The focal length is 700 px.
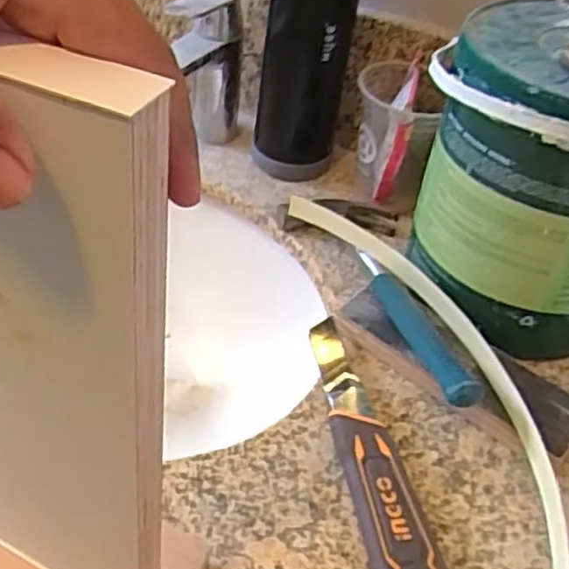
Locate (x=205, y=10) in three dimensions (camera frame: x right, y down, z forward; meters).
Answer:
(-0.071, -0.247, 0.608)

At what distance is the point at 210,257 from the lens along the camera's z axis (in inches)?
29.84

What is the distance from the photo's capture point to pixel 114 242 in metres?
0.196

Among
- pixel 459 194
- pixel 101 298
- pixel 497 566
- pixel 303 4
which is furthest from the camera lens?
pixel 303 4

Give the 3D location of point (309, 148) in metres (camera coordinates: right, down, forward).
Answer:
(0.023, -0.132, 0.674)

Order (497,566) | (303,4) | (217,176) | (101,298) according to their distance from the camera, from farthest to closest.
(217,176)
(303,4)
(497,566)
(101,298)

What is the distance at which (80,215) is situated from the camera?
0.195 meters

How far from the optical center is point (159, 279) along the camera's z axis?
221 millimetres

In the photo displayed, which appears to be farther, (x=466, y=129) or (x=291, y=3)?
(x=291, y=3)

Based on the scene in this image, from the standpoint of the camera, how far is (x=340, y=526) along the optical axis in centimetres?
45.5

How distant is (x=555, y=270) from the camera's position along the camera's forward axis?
508mm

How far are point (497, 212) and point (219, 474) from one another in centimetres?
25.5

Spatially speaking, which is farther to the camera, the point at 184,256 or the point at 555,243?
the point at 184,256

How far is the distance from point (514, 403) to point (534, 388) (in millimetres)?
46

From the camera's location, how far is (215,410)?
0.722 m

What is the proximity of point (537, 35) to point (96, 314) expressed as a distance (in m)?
0.406

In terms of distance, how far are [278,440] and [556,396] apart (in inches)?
7.86

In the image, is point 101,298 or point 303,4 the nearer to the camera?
point 101,298

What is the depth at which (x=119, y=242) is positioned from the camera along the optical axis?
196mm

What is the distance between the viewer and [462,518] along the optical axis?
18.54 inches

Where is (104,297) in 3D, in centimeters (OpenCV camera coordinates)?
(-5.6, 0.4, 21.5)

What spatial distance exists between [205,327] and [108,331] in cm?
55.4

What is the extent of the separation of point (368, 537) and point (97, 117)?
34.1 cm
